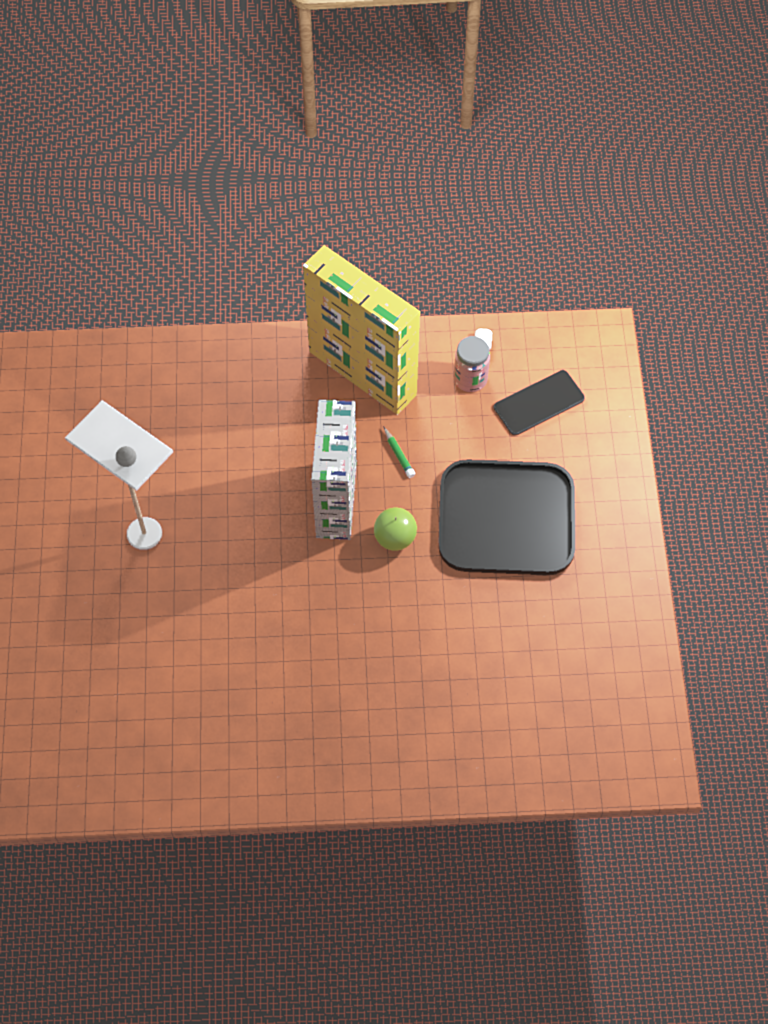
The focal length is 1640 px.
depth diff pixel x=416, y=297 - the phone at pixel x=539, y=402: 2.8 feet
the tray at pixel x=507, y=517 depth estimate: 9.3 feet
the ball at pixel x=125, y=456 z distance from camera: 8.2 feet
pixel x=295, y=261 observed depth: 12.6 feet
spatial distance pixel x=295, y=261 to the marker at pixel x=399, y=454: 3.6 feet
